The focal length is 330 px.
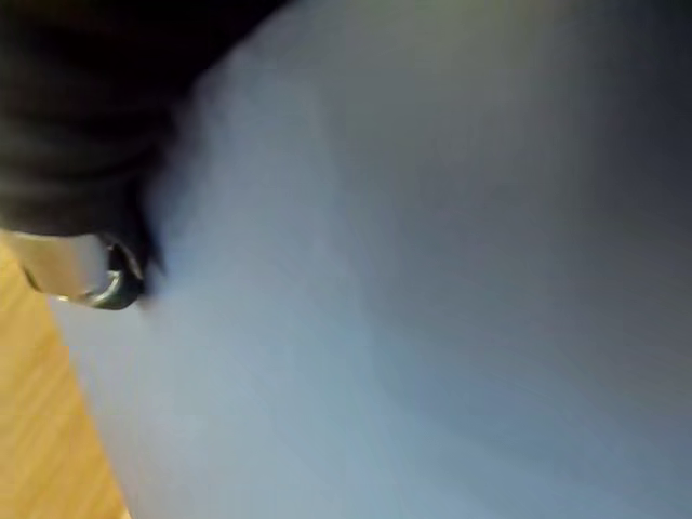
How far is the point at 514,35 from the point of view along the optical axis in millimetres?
76

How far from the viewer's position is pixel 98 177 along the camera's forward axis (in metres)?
0.07

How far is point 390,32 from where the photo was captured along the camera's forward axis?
91 millimetres

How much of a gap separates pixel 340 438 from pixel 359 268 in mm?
79

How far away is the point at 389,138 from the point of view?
8.6 cm

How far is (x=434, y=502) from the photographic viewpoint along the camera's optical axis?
0.11 m

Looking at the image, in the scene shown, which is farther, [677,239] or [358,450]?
[358,450]

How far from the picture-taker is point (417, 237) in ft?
0.29

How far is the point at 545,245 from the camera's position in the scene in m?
0.08

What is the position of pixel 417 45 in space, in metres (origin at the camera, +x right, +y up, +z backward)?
(0.021, 0.058, -0.085)

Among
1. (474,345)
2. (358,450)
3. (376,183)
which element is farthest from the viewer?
(358,450)

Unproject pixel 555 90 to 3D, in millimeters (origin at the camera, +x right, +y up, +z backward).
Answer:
(58, 48, -87)

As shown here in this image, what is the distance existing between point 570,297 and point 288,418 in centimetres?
11.5

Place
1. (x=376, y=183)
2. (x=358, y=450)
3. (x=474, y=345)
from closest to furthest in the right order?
(x=376, y=183), (x=474, y=345), (x=358, y=450)

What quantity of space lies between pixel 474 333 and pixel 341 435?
0.213ft

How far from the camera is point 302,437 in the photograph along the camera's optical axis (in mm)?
147

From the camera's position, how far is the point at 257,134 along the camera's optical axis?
10.5 cm

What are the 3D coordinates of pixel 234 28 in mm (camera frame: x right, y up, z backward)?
(-21, 51, -69)

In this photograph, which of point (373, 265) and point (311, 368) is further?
point (311, 368)

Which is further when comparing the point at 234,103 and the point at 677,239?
the point at 234,103

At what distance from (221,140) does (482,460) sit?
0.13 m

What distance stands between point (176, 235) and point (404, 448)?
11.8 cm

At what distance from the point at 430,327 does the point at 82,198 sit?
95 millimetres
